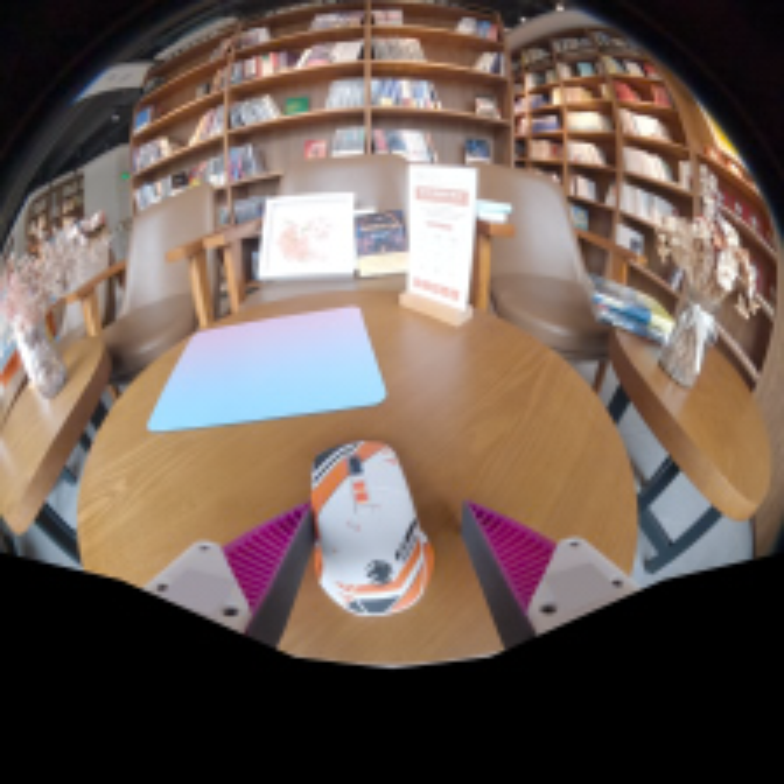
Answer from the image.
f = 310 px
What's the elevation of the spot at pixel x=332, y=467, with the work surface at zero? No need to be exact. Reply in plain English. Its height is 52 mm.
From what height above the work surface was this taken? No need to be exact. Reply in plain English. It's 196 mm up.
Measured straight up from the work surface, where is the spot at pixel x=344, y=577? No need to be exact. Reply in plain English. Its height is 46 mm.
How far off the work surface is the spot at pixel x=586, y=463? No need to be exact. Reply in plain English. It's 0 mm up.
